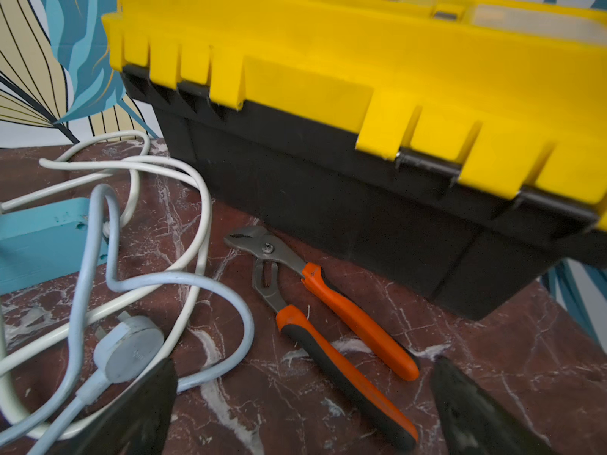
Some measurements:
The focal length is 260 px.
Query: Give me the depth of the point at <84, 23>.
Result: 30.7 centimetres
Query: The point at <400, 157> vs the point at <509, 388>, which is nearer the lens?
Result: the point at <400, 157>
Query: Check if the point at <136, 303> is closer to camera than the point at <393, 187>. Yes or no?
Result: no
Query: Is it the case that the point at <82, 88> is closer to the camera than the point at <404, 69>? Yes or no?
Result: no
